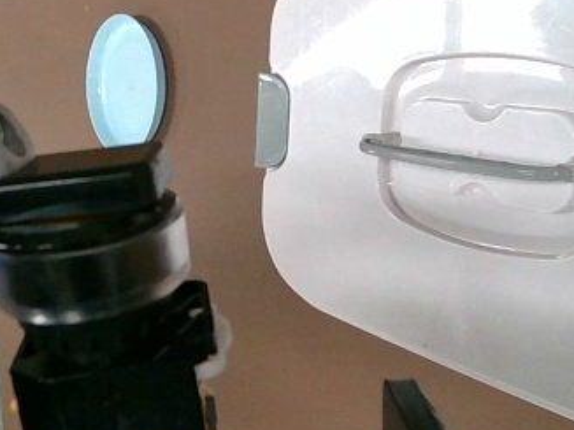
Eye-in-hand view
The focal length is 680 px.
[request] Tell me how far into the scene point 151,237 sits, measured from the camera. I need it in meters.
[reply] The distance from the camera to point 151,237 is 0.115 meters.
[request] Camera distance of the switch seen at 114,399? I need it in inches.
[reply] The distance from the camera to the switch seen at 114,399 is 4.7 inches.
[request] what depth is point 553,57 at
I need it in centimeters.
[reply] Relative to the camera, point 553,57 sits at a depth of 31.5 centimeters.
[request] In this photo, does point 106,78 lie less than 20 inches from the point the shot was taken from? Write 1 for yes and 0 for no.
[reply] 0
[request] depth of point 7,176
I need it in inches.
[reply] Along the camera's viewing axis, point 7,176 is 4.4 inches out.
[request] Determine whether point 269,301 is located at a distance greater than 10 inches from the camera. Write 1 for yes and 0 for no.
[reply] 1
